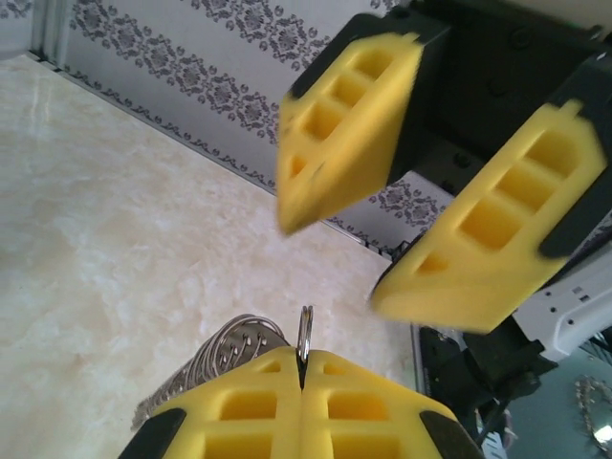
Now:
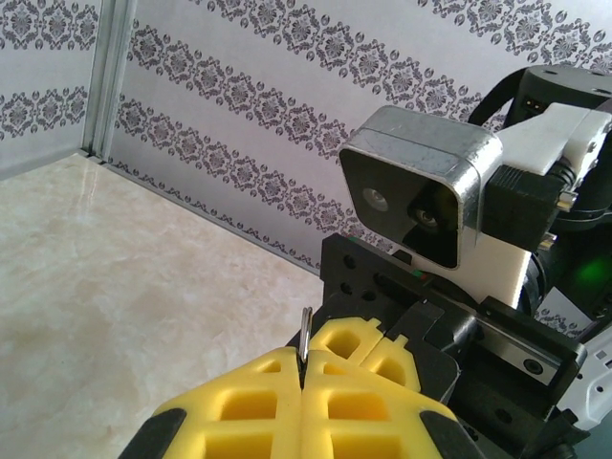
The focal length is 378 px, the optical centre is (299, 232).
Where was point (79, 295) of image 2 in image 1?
[37, 216]
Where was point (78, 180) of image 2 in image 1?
[29, 86]
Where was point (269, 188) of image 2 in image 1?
[249, 112]
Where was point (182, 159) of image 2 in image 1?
[151, 72]
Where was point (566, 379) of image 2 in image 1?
moved
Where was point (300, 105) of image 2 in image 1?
[288, 16]
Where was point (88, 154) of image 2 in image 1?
[39, 58]
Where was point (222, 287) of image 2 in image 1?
[198, 215]
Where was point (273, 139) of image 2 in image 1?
[255, 54]
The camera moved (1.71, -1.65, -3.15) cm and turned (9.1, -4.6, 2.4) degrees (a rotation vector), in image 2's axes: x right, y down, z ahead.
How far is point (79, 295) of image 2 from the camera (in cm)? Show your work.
Match in image 1: (37, 216)
Lens distortion: small
With the camera's turn undone = (37, 216) rotated by (-9.1, 4.6, -2.4) degrees = (79, 286)
Shift in y = 286 − 295 = -9 px, too small to triangulate
Estimated depth ≈ 43.6 cm
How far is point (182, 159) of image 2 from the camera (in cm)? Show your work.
Match in image 1: (151, 72)
Lens distortion: small
With the camera's turn undone = (151, 72) rotated by (-9.1, 4.6, -2.4) degrees = (187, 147)
Shift in y = 147 − 159 = -12 px
Pixels from centre = 147 − 232 = -85 px
Depth = (focal length × move down − pixels from centre × move ahead) ÷ shift = (378 × (-1.65) − (-85) × (-3.15)) ÷ (-12) = (-623.7 − 267.75) ÷ (-12) = -891.45 ÷ (-12) = 74.3 cm
